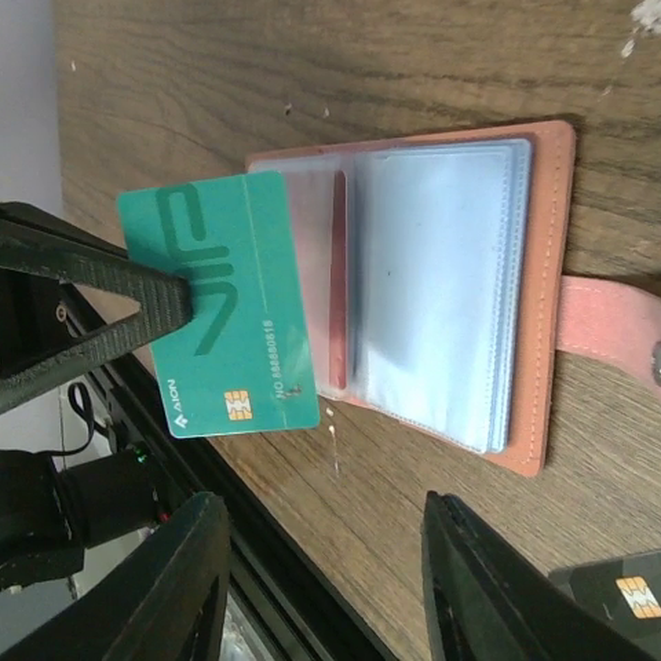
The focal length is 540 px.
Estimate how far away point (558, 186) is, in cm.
14.5
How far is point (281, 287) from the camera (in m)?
0.168
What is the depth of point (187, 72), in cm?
29.6
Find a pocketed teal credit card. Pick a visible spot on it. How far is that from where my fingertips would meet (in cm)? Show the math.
Where the fingertips would meet: at (325, 524), depth ~ 9.5 cm
Pocketed teal credit card: at (234, 371), depth ~ 17.7 cm
Forward = object depth - fingertip depth = 17.7 - 9.5 = 8.2 cm
Right of the fingertips ~ -2.9 cm
Down from the fingertips ~ -2.1 cm
Straight-line distance = sqrt(forward**2 + right**2 + down**2) = sqrt(8.2**2 + (-2.9)**2 + (-2.1)**2) = 8.9 cm
